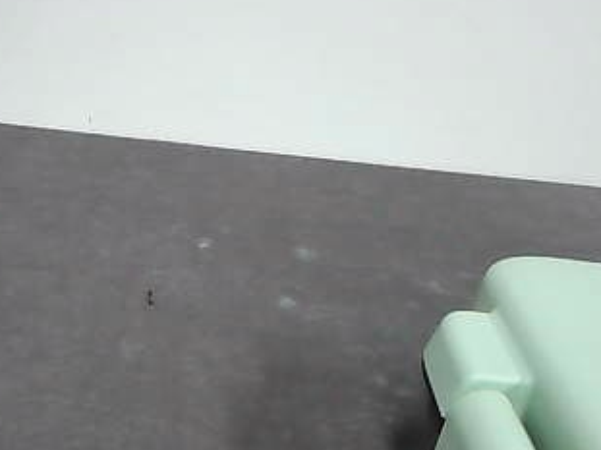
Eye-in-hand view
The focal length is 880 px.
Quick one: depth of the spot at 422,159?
29.5 inches.
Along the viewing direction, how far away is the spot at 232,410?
15.0 inches.
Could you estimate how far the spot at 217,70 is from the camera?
27.6 inches.
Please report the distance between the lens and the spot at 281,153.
28.8 inches.
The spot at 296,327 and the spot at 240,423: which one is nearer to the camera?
The spot at 240,423.
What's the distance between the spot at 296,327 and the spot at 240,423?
3.9 inches.
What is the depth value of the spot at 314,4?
27.1 inches.
